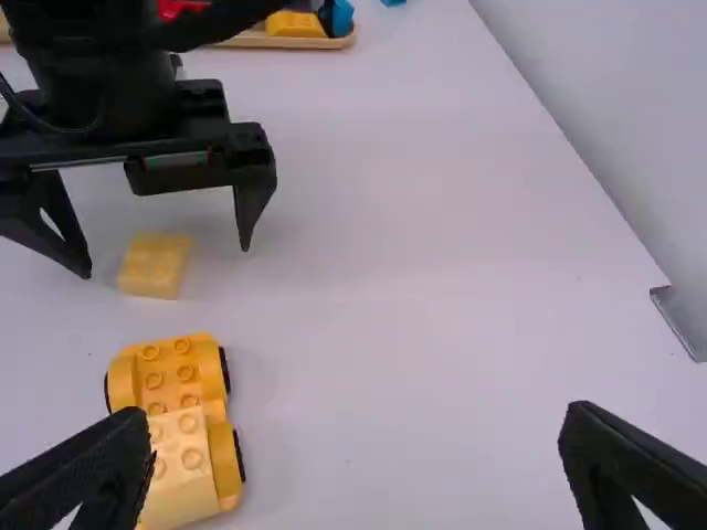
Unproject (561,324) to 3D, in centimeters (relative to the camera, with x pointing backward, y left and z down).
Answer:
(-32.3, -15.5, 4.0)

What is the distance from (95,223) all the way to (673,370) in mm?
430

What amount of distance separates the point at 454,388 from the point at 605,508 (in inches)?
7.95

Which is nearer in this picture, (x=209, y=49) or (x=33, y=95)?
(x=33, y=95)

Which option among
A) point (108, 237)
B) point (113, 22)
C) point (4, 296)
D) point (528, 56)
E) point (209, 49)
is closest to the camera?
point (113, 22)

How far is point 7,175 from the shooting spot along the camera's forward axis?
18.6 centimetres

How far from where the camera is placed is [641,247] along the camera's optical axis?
15.18 inches

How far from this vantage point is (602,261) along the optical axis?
0.367m

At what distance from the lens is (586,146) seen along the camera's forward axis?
46.1 cm

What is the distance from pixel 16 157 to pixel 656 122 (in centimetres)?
47.4

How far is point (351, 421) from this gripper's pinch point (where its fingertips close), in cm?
17.1

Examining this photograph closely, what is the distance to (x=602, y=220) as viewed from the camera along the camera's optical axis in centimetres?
39.6

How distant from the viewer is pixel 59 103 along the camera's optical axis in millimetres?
179

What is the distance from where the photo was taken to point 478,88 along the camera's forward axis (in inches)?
18.66

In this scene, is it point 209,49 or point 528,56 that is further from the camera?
point 528,56

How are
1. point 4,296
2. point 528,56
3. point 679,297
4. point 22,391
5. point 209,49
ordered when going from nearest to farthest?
point 22,391 < point 4,296 < point 679,297 < point 209,49 < point 528,56

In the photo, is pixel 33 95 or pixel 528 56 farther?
pixel 528 56

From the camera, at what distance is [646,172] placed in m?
0.402

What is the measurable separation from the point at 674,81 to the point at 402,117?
0.774ft

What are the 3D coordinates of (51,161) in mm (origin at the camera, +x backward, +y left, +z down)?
(-185, 131, -47)

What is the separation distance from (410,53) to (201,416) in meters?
0.443

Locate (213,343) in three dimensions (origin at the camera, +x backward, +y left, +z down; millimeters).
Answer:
(-240, 78, 41)

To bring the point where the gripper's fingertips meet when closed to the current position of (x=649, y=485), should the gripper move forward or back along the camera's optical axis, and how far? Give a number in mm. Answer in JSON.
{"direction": "back", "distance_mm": 27}

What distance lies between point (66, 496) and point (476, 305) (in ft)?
0.930

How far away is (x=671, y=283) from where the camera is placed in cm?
37.5

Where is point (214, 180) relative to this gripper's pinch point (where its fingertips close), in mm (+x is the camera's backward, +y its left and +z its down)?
(-119, 70, -79)

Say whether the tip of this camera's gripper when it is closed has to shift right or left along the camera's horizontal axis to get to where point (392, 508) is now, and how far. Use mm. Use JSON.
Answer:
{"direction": "right", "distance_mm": 20}
